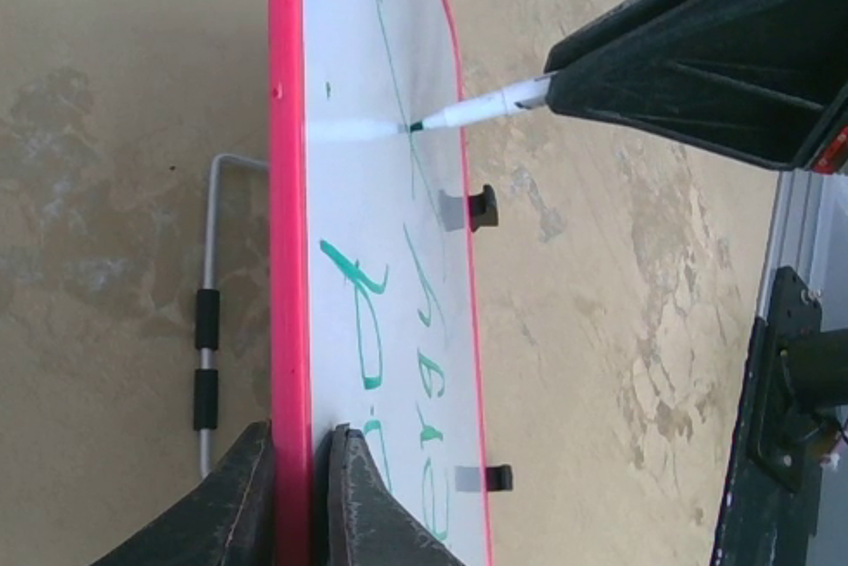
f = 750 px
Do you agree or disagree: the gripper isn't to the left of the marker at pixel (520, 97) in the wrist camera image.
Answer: Disagree.
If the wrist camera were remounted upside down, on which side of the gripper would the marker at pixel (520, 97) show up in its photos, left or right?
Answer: Left.
